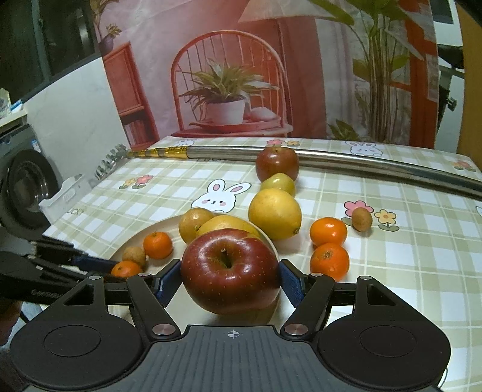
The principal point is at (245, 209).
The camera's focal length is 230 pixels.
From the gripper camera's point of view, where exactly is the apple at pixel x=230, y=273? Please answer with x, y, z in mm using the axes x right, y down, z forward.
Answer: (-1, 34, 122)
